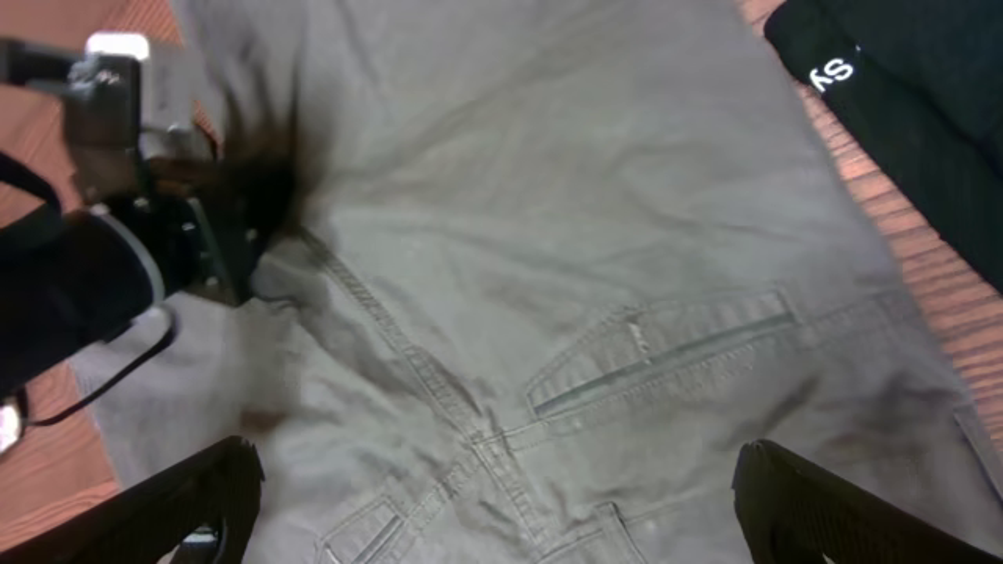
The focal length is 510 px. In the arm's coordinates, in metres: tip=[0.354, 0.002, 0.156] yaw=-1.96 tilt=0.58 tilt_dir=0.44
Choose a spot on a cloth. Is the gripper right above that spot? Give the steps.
Cloth: pixel (925, 154)
Where the gripper would land: (648, 336)
Gap right in the image ≈ 0.101 m
Gap up in the image ≈ 0.078 m
Image right, in the arm's axes = (cos(yaw), sin(yaw)) = (cos(-1.96), sin(-1.96)) = (-0.379, -0.925)
Image up, in the arm's axes = (-sin(yaw), cos(yaw)) = (0.925, -0.379)
Move = gap right * image right + gap up * image up = 0.101 * (-0.379, -0.925) + 0.078 * (0.925, -0.379) = (0.034, -0.123) m
New position = tip + move = (0.354, 0.002) + (0.034, -0.123) = (0.388, -0.121) m
Distance to move = sqrt(0.034^2 + (-0.123)^2) = 0.128 m
Lined up (within 0.02 m)? 0.128 >= 0.02, so no
